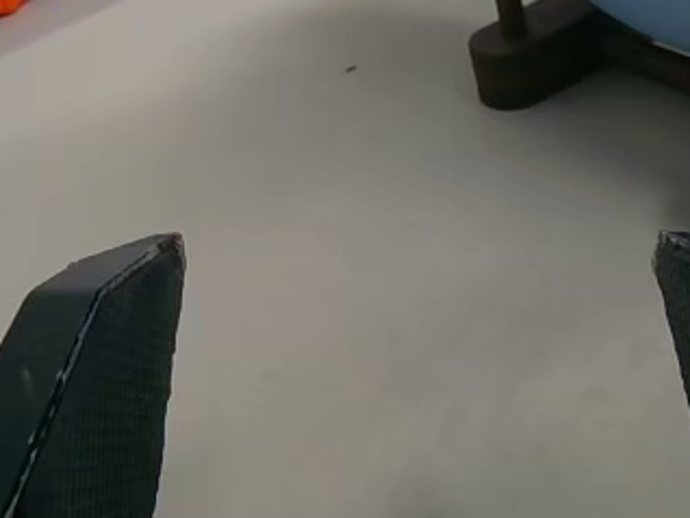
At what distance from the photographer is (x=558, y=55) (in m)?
0.25

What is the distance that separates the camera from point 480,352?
18.1 cm

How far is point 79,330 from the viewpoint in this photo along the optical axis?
0.240 ft

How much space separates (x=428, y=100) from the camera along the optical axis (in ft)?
0.91

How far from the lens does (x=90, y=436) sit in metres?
0.07

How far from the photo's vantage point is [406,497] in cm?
15.7

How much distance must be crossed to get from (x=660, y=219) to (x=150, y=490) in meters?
0.15

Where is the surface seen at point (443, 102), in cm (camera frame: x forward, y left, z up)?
(27.3, -3.2, 5.0)

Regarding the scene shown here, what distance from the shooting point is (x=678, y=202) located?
20.6 centimetres

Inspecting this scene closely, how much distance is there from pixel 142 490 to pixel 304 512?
0.257ft

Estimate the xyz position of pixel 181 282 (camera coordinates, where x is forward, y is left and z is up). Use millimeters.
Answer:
(106, 20, -3)

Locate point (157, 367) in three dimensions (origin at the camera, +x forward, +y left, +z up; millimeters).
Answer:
(94, 20, -12)

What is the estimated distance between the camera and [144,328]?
0.292ft

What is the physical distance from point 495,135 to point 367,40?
0.306 feet

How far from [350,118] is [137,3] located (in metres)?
0.22

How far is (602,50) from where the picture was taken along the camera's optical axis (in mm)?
258
